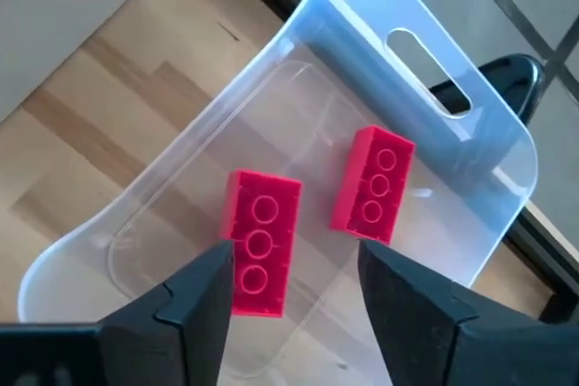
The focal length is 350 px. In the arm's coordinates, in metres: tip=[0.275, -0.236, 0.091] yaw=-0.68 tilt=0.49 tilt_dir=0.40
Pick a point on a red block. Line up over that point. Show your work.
Red block: pixel (262, 202)
Spot straight below the gripper: (261, 242)
Offset right in the picture ≈ 0.001 m
Offset up in the picture ≈ 0.018 m
Picture right, in the arm's axes = (cos(yaw), sin(yaw)) = (cos(-0.68), sin(-0.68)) = (0.778, -0.629)
Picture up, in the arm's axes = (-sin(yaw), cos(yaw)) = (0.629, 0.778)
Move = offset right · picture right + offset up · picture up = 0.001 · (0.778, -0.629) + 0.018 · (0.629, 0.778) = (0.012, 0.013) m
New position = tip + move = (0.275, -0.236) + (0.012, 0.013) = (0.287, -0.223) m
Length of the move = √(0.012² + 0.013²) = 0.018 m
Lined up before the move (within 0.02 m)? 0.018 < 0.02, so yes
